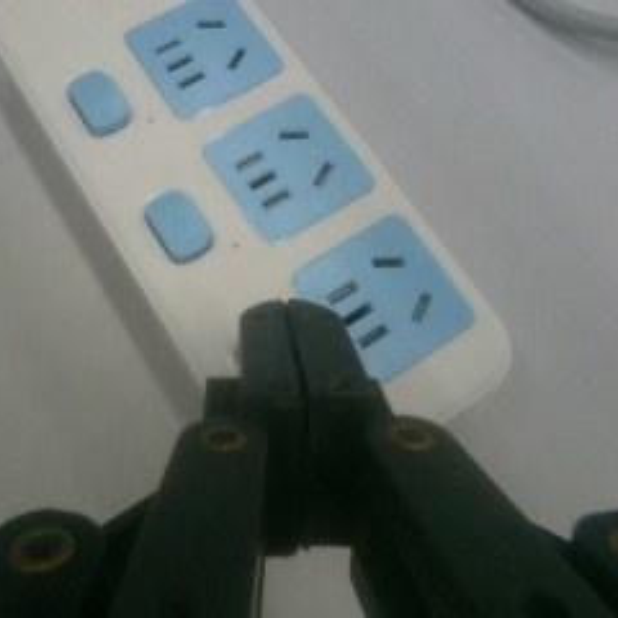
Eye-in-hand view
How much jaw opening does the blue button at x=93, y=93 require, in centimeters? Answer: About 1.1 centimeters.
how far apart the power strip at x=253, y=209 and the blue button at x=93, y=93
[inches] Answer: About 2.1 inches.
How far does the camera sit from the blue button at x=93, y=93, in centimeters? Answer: About 14.6 centimeters.
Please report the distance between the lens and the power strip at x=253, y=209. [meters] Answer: About 0.141 meters.
